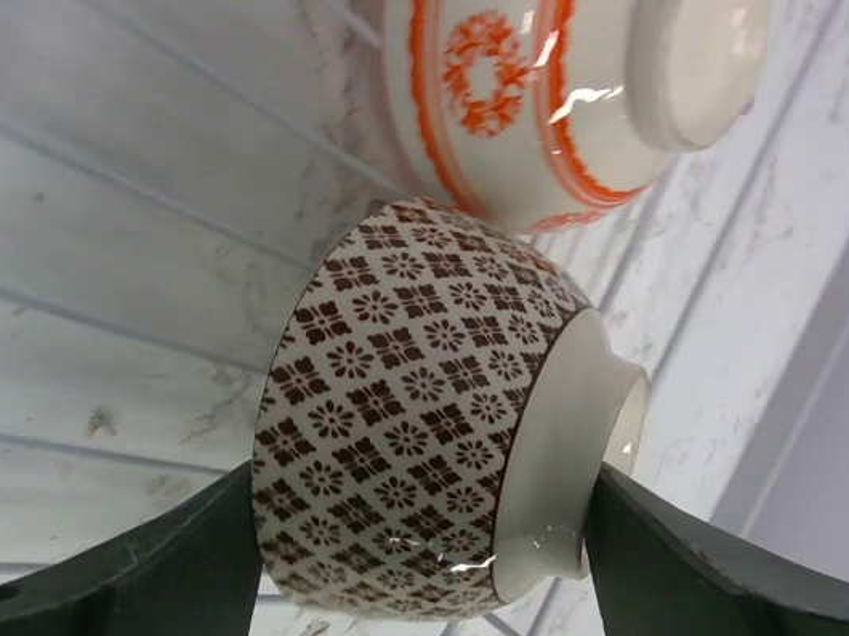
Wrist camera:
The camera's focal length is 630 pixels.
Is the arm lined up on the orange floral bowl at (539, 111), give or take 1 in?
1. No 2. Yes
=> 1
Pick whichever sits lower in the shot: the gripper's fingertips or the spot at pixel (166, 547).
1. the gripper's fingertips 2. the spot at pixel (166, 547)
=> 2
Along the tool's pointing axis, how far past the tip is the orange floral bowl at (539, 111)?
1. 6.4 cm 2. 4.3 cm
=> 1
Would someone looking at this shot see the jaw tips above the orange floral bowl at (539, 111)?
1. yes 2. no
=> 2
